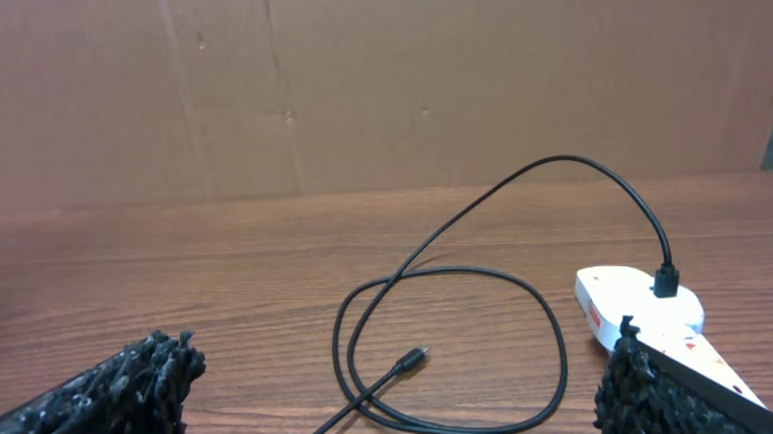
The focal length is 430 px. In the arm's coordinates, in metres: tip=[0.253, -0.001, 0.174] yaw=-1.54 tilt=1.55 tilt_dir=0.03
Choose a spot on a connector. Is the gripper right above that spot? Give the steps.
Connector: pixel (665, 285)
Going straight down, the gripper lands: below the image
Gap right in the image ≈ 0.168 m
Gap up in the image ≈ 0.162 m
Image right, in the arm's axes = (cos(yaw), sin(yaw)) = (cos(-1.54), sin(-1.54)) = (0.031, -1.000)
Image up, in the arm's axes = (-sin(yaw), cos(yaw)) = (1.000, 0.031)
Move = gap right × image right + gap up × image up = 0.168 × (0.031, -1.000) + 0.162 × (1.000, 0.031) = (0.167, -0.163) m
Target = tip + move = (0.253, -0.001) + (0.167, -0.163) = (0.420, -0.164) m
Distance to move = √(0.167² + (-0.163)²) = 0.233 m
Lined up (within 0.02 m)? 0.233 ≥ 0.02, so no
